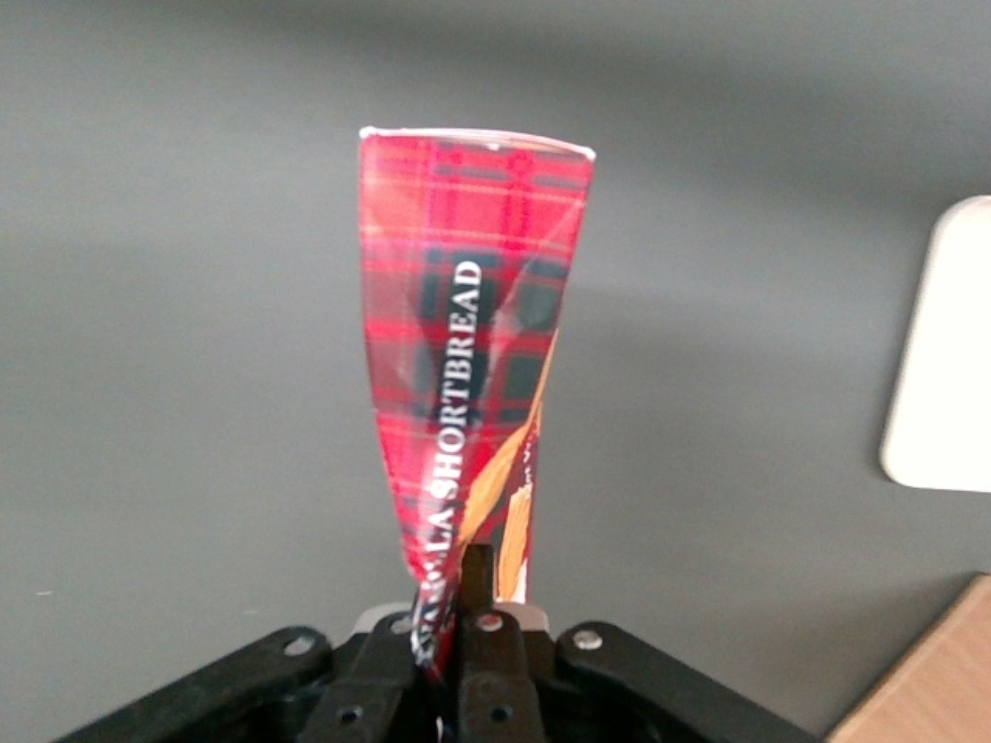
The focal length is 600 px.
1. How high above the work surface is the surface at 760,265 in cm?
Its height is 0.0cm.
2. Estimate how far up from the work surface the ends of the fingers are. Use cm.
I'd estimate 39.1cm.
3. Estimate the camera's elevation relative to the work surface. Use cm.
The camera is at 53.5cm.
